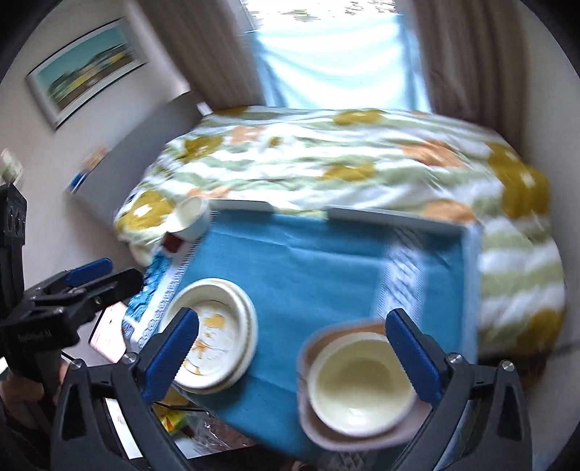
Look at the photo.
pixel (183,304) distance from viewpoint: 34.9 cm
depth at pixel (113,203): 89.2 cm
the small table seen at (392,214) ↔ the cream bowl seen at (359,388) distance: 26.3 cm
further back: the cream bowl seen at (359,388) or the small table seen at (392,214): the small table
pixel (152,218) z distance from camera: 80.5 cm
